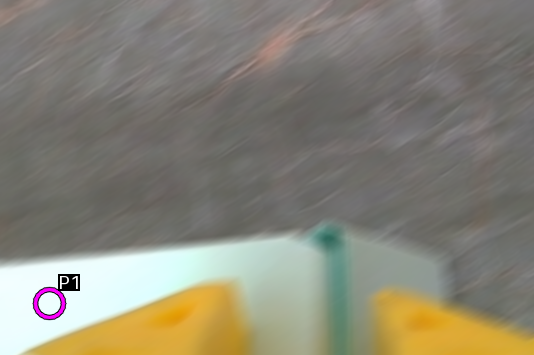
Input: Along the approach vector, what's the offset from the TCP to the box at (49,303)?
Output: 0.6 inches
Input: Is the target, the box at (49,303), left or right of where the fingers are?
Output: left
